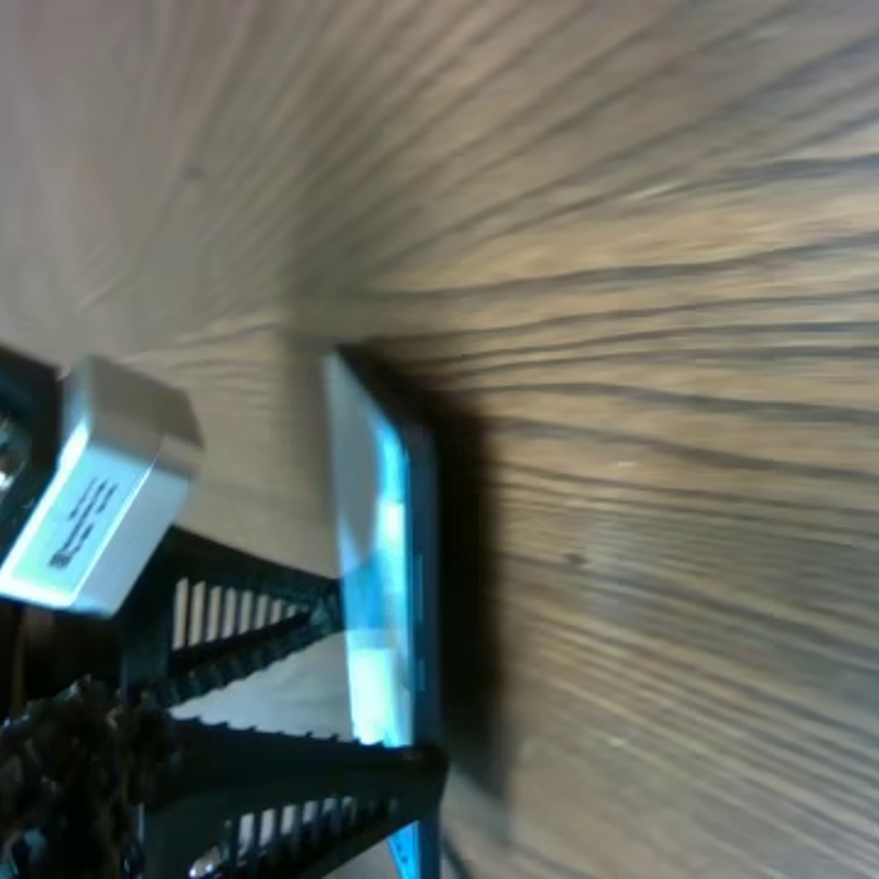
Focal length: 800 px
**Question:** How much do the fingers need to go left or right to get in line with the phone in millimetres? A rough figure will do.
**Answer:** Left: 40 millimeters.

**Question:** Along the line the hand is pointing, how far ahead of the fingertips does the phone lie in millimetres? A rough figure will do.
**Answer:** 114 millimeters.

